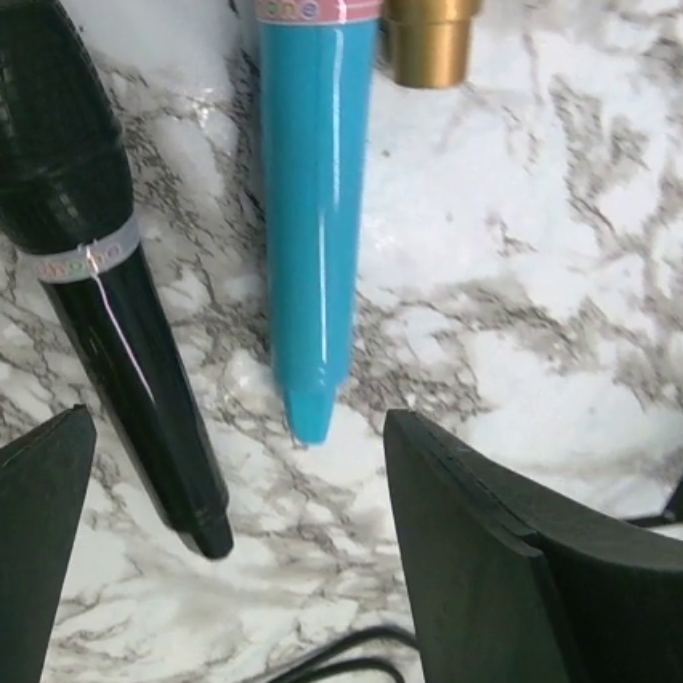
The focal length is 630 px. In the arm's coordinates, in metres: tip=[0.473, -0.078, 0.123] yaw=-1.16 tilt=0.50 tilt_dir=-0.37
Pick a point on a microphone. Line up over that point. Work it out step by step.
Microphone: at (32, 129)
Going straight down, the gripper lands at: (155, 267)
Gap right in the picture: about -0.035 m
Gap up in the picture: about 0.061 m
Picture right, in the arm's axes = (cos(yaw), sin(yaw)) = (cos(-1.16), sin(-1.16)) = (0.399, -0.917)
Picture up, in the arm's axes = (-sin(yaw), cos(yaw)) = (0.917, 0.399)
Move = gap right * picture right + gap up * picture up = -0.035 * (0.399, -0.917) + 0.061 * (0.917, 0.399) = (0.042, 0.056) m
Goal = tip + move = (0.473, -0.078) + (0.042, 0.056) = (0.515, -0.022) m
Distance to move = sqrt(0.042^2 + 0.056^2) = 0.070 m
Lined up before moving (within 0.02 m)? 0.070 >= 0.02, so no
